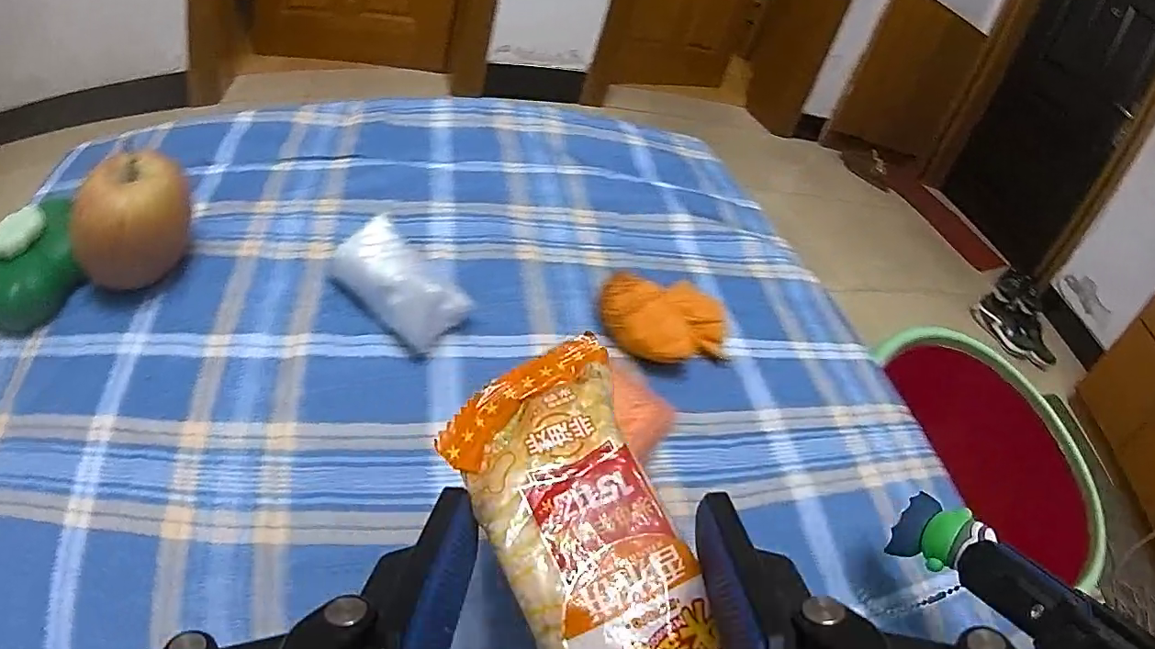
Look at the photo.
A rangefinder aimed at the apple accidentally measured the yellow-orange snack packet at <591, 560> instead. Is the resulting reading for the apple too low or too high?
[A] too low
[B] too high
A
In a Ken Burns effect going from the yellow-orange snack packet at <591, 560> to the apple, does the view drift right or left?
[A] left
[B] right
A
Suppose a radar at the camera lens pinged once. Would the echo off the apple arrive after the echo off the yellow-orange snack packet at <591, 560>?
[A] no
[B] yes
B
A horizontal scan of the image sees the yellow-orange snack packet at <591, 560> before the apple. At which edge, left or right, does the scan finish?
[A] left
[B] right
A
